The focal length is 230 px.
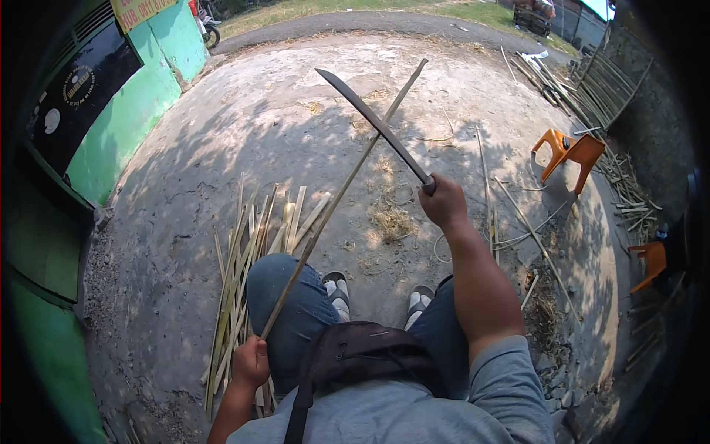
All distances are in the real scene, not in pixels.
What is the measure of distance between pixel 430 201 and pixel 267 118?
1.210 m

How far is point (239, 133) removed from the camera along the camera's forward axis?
3.778 feet

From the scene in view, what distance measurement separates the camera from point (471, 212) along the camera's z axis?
2.978 ft

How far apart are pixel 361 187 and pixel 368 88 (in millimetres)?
807

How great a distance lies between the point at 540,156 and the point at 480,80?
84.0 cm

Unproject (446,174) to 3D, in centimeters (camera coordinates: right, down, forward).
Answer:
(41.6, -24.0, 97.2)

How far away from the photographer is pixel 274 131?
114.4cm

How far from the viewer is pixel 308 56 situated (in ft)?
5.447

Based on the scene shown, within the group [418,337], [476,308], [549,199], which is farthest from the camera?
[549,199]

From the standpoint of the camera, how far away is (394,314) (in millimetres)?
760

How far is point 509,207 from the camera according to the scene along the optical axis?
88.6cm

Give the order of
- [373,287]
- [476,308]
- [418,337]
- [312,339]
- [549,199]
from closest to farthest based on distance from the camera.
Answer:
1. [476,308]
2. [312,339]
3. [418,337]
4. [373,287]
5. [549,199]

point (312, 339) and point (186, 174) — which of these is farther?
point (186, 174)

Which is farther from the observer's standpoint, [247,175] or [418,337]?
[247,175]

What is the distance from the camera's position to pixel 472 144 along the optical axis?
1.045 meters

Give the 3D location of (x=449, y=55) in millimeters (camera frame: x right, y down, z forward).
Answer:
(891, -1626, 1577)

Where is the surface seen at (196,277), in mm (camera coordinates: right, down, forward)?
(-662, 213, 754)

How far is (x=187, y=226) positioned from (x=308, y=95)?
1.077m

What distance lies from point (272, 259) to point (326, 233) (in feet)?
1.543

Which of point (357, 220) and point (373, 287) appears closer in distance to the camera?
point (373, 287)

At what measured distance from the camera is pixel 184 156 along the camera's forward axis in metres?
1.049

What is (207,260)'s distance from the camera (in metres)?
0.788

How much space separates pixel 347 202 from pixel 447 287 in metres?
0.590
